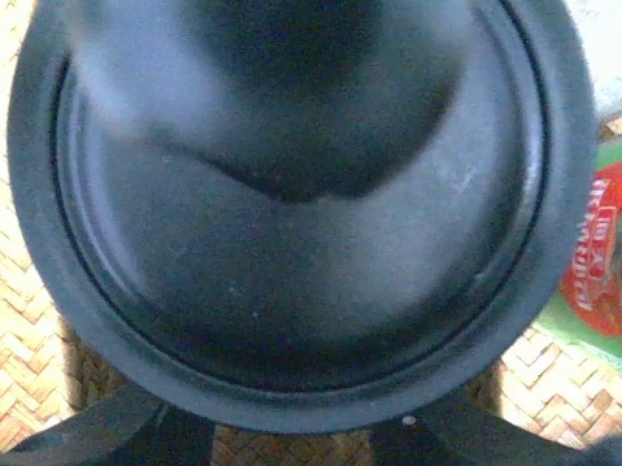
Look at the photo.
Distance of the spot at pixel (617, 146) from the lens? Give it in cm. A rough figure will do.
roughly 11 centimeters
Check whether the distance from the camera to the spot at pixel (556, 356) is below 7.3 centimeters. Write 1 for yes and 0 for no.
0
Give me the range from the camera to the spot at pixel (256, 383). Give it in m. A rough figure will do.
roughly 0.07 meters
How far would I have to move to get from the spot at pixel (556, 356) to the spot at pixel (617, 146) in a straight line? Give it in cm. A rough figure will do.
roughly 8 centimeters
